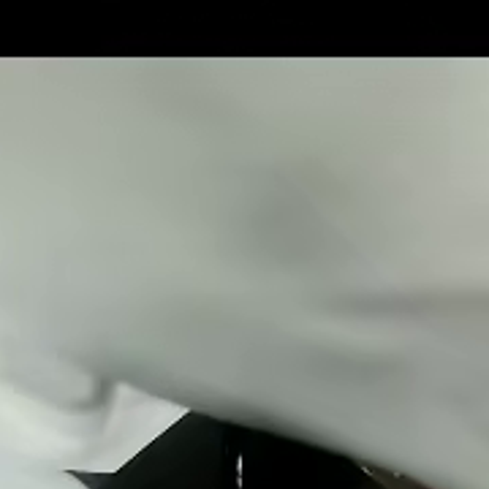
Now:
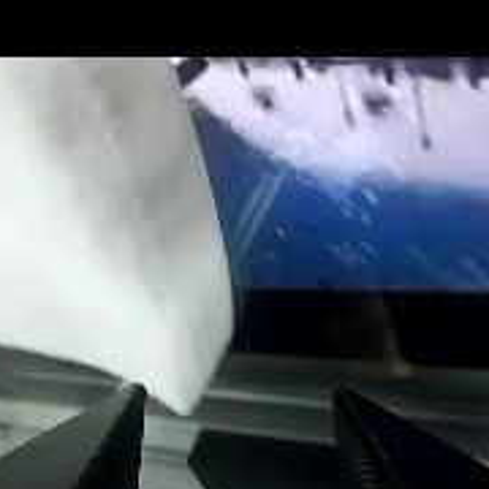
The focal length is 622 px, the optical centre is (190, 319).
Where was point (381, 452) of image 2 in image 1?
on the gripper
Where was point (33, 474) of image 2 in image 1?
on the gripper
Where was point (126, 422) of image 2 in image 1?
on the gripper
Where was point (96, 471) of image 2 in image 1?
on the gripper
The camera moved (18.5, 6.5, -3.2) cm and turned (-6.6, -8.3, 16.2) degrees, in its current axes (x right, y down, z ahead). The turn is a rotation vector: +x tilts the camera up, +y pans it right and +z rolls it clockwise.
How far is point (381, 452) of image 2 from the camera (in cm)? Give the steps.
In image 1: it moves with the camera, so can't triangulate
Depth ≈ 13.4 cm
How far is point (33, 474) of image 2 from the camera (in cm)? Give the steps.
In image 1: it moves with the camera, so can't triangulate
Depth ≈ 11.5 cm
